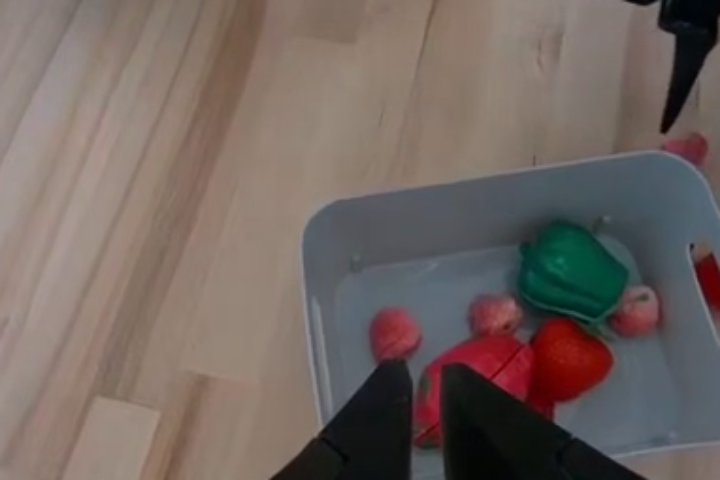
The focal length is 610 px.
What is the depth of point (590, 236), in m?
0.33
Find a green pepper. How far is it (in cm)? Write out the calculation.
Position in the image: (572, 273)
Endpoints: (522, 256), (625, 287)
Size in the image = √((625 − 522)² + (287 − 256)²) = 108 px
Real size ≈ 5.6 cm
Distance = focal length × real size / size in the image = 610 × 5.6 / 108 = 31.6 cm
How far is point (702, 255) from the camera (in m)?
0.34
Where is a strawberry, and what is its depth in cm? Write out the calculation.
Position in the image: (575, 360)
Endpoints: (572, 319), (572, 400)
Size in the image = 400 − 319 = 81 px
Real size ≈ 4.2 cm
Distance = focal length × real size / size in the image = 610 × 4.2 / 81 = 31.6 cm
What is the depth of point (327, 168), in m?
0.39
